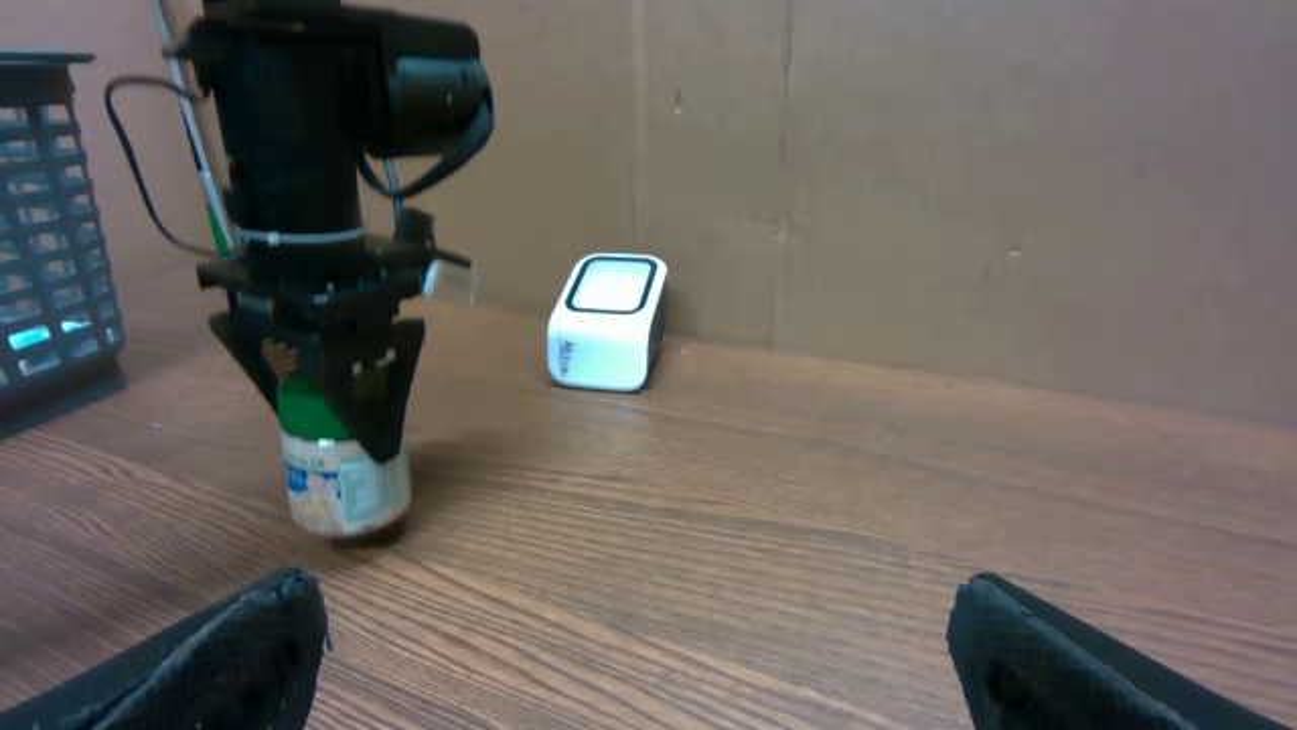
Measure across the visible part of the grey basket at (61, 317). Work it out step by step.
Physical size ≈ 26.2 cm
Edges: (61, 53), (61, 382)
Size in pixels = 382 - 53 = 329 px
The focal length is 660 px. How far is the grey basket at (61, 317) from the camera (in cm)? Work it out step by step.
Distance = focal length × physical size / size in pixels = 660 × 26.2 / 329 = 52.6 cm
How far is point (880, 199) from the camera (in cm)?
56.2
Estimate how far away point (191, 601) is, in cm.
35.9
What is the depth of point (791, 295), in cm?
62.8
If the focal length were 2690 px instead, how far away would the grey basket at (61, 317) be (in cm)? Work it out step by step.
Distance = focal length × physical size / size in pixels = 2690 × 26.2 / 329 = 214.2 cm
